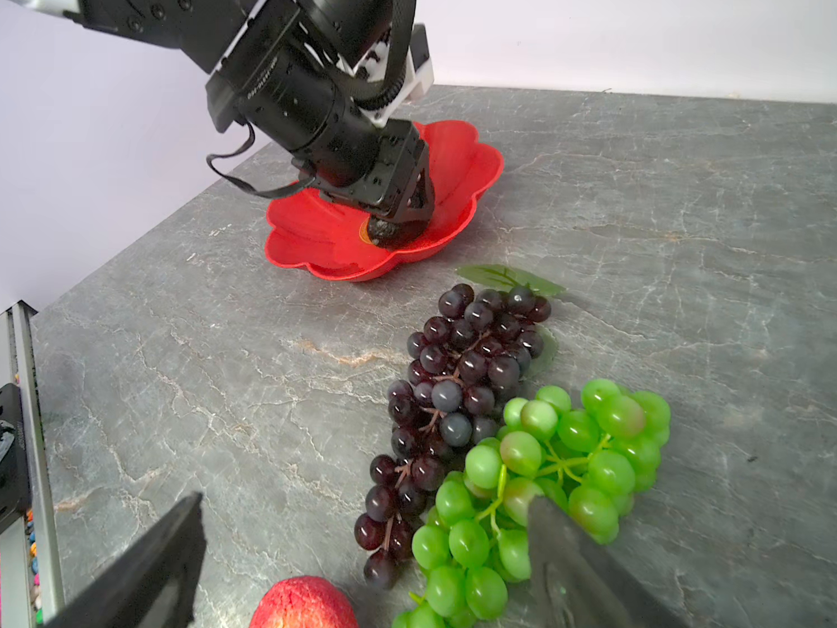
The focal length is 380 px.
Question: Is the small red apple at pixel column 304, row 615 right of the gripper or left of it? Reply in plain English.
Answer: Compared with the jaws, the small red apple at pixel column 304, row 615 is off to the left.

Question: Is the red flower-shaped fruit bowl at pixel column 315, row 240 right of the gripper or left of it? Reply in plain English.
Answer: Compared with the jaws, the red flower-shaped fruit bowl at pixel column 315, row 240 is off to the left.

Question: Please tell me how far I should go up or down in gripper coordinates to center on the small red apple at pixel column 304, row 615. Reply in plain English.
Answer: The gripper's vertical error to the small red apple at pixel column 304, row 615, expressed in its own frame, is 11.4cm down.

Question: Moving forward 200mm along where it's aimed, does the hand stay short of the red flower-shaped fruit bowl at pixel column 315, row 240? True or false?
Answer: true

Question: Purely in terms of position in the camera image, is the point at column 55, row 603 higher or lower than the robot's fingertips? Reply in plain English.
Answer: In the camera image, the point at column 55, row 603 appears lower than the robot's fingertips.

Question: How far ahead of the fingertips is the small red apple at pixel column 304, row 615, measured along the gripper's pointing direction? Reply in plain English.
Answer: The forward distance from the fingertips along the gripper's pointing direction to the small red apple at pixel column 304, row 615 is 3.5cm.

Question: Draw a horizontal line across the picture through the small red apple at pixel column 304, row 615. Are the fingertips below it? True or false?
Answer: False.

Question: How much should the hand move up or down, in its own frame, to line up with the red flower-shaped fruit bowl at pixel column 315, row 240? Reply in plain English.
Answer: The up/down move of the end effector in its own frame that lines it up with the red flower-shaped fruit bowl at pixel column 315, row 240 is 4.4cm down.

